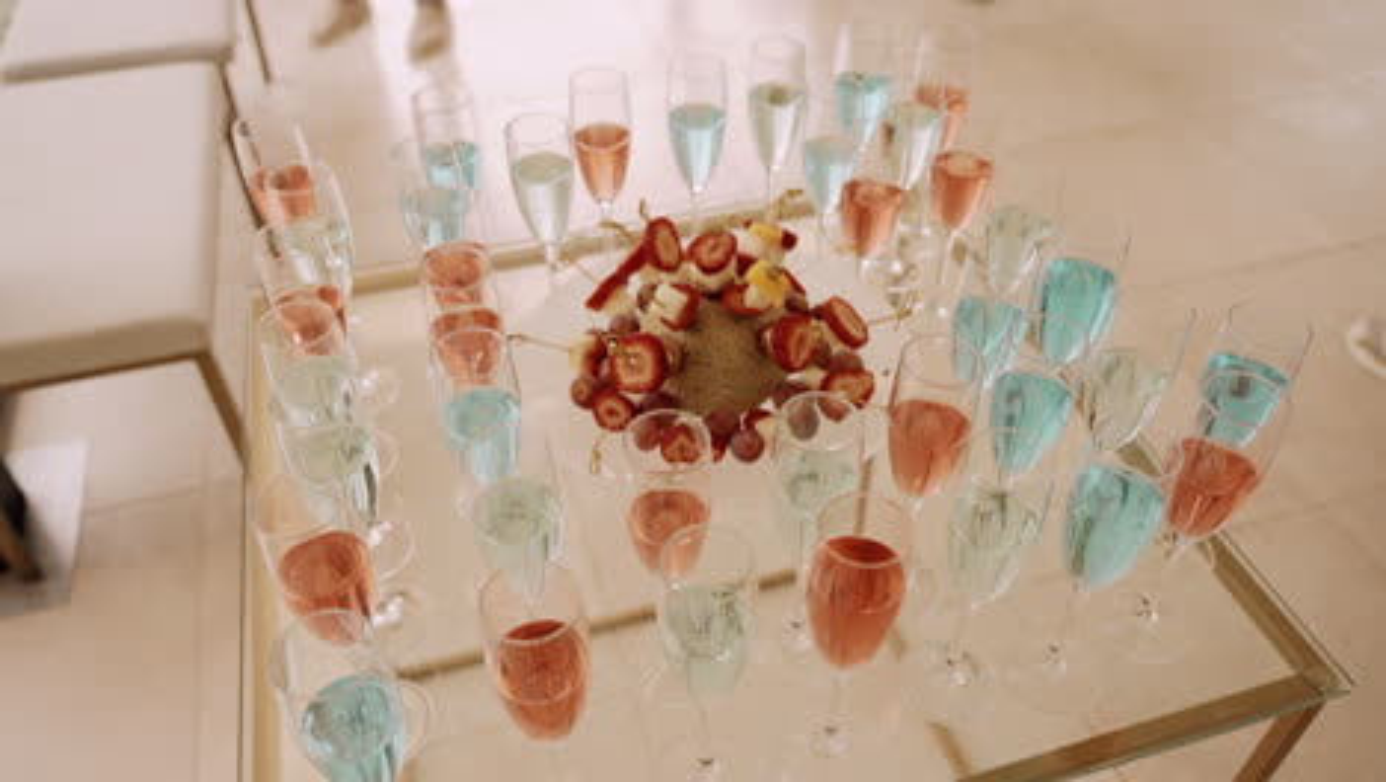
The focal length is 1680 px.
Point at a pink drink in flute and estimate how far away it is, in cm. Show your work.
Pixel: (854, 590)
Edge pixels: (827, 753), (869, 493)
Apparent size = √((869 − 827)² + (753 − 493)²) = 263 px
Physical size ≈ 16.2 cm
Depth = focal length × physical size ÷ apparent size = 1680 × 16.2 ÷ 263 = 103.5 cm
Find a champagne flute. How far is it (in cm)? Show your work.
Pixel: (1209, 493)
Edge pixels: (1138, 659), (1257, 374)
Apparent size = √((1257 − 1138)² + (659 − 374)²) = 309 px
Physical size ≈ 20.6 cm
Depth = focal length × physical size ÷ apparent size = 1680 × 20.6 ÷ 309 = 112.0 cm
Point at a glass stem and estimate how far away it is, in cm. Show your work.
Pixel: (1159, 585)
Edge pixels: (1144, 620), (1183, 537)
Apparent size = √((1183 − 1144)² + (620 − 537)²) = 92 px
Physical size ≈ 6.6 cm
Depth = focal length × physical size ÷ apparent size = 1680 × 6.6 ÷ 92 = 120.5 cm
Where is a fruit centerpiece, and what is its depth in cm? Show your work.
Pixel: (715, 336)
Edge pixels: (573, 342), (869, 336)
Apparent size = √((869 − 573)² + (342 − 336)²) = 296 px
Physical size ≈ 21.9 cm
Depth = focal length × physical size ÷ apparent size = 1680 × 21.9 ÷ 296 = 124.3 cm
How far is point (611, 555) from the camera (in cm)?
123.9
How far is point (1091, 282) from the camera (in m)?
1.294
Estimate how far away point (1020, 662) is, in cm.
116.8
